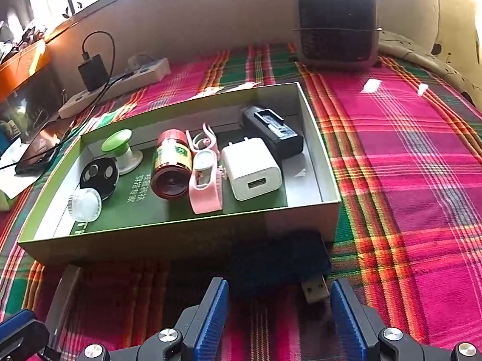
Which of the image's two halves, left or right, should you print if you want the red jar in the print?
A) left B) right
A
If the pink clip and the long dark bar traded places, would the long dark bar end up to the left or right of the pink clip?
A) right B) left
A
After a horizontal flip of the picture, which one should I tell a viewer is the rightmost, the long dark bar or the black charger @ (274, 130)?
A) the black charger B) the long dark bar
B
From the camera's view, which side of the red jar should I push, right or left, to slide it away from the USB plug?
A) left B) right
B
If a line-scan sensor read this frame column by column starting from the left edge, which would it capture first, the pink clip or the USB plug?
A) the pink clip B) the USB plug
A
